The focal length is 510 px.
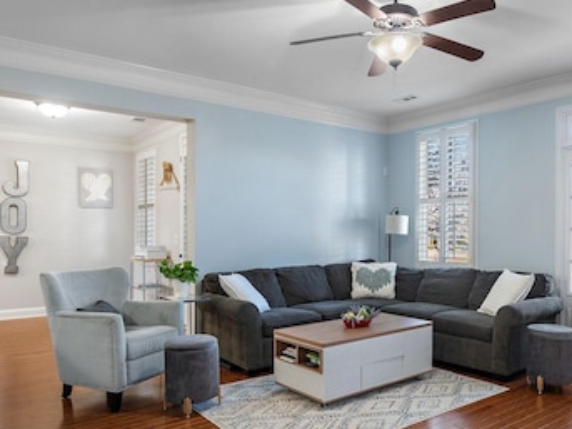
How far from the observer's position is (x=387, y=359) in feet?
12.8

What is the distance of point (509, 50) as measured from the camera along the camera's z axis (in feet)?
13.7

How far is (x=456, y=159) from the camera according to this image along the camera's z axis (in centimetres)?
590

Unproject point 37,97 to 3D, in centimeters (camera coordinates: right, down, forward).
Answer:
(-205, -96, 461)

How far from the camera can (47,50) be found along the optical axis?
455cm

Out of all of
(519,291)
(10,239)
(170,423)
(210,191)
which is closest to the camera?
(170,423)

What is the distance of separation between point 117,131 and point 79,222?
1.65 metres

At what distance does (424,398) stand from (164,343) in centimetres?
207

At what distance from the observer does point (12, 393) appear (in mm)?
4226

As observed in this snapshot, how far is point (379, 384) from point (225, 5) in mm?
2966

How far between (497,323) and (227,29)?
127 inches

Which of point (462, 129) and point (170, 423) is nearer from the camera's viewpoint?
point (170, 423)

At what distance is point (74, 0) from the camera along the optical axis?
363cm

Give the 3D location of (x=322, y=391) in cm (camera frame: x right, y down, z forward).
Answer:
(27, 127, 354)

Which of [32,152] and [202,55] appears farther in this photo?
[32,152]

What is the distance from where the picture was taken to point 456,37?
3932 millimetres

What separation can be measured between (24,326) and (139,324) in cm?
366

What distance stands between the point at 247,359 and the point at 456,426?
197 centimetres

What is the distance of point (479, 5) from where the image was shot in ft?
8.72

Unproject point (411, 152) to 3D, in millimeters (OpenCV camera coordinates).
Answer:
(1651, -792, 6502)

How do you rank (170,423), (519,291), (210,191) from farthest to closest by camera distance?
(210,191)
(519,291)
(170,423)

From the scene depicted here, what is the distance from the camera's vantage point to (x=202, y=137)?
17.8 ft

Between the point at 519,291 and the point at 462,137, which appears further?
the point at 462,137
